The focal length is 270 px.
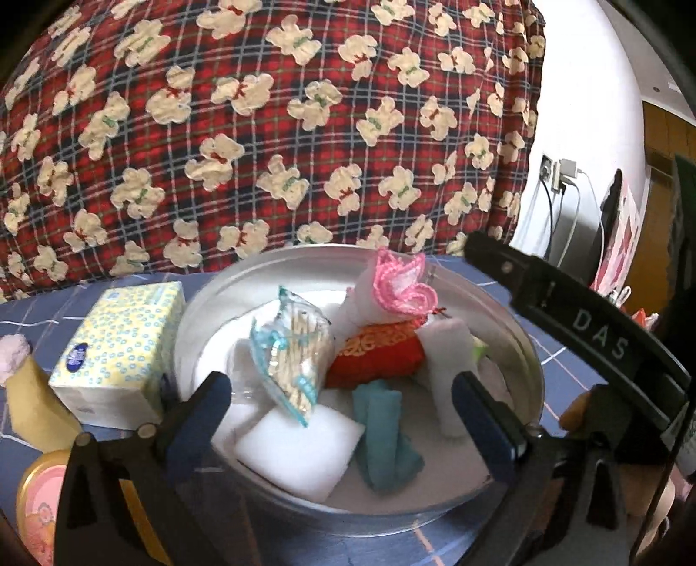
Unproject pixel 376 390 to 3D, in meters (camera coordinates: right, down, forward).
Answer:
(0.022, 0.056, 0.154)

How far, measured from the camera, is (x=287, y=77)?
244mm

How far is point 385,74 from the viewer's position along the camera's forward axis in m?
0.285

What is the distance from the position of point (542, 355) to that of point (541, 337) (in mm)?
47

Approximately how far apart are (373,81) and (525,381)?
40.6cm

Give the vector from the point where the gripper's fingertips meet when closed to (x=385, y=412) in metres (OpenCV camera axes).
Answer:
(0.026, 0.031, 0.011)

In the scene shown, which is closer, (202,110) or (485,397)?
(485,397)

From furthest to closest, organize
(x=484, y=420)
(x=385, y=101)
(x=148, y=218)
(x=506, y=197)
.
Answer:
(x=506, y=197), (x=385, y=101), (x=148, y=218), (x=484, y=420)

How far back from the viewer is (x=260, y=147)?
0.288 m

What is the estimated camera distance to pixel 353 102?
0.300 meters

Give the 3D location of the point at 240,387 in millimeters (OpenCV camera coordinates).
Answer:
(-70, 63, 171)

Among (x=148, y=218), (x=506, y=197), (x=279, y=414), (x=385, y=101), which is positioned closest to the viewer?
(x=279, y=414)

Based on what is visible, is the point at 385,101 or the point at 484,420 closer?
the point at 484,420

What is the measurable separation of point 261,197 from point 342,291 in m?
0.170

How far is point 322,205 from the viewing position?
0.375 metres

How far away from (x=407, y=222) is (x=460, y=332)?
0.321m

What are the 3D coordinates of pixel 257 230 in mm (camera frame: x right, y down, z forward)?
(-118, -96, 358)

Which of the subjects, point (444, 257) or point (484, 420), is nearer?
point (484, 420)

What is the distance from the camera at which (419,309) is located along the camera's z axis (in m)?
0.184

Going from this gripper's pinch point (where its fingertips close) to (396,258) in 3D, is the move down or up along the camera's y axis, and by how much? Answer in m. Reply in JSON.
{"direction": "up", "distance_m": 0.063}

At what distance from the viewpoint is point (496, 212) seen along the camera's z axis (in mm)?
487

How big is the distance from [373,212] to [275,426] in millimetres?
358

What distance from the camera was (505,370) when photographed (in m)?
0.197

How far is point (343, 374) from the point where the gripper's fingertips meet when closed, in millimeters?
53

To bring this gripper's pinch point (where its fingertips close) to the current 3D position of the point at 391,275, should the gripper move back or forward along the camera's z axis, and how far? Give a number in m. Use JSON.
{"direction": "forward", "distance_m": 0.049}

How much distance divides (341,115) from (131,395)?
0.385 meters

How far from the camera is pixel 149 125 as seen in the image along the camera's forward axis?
20.4cm
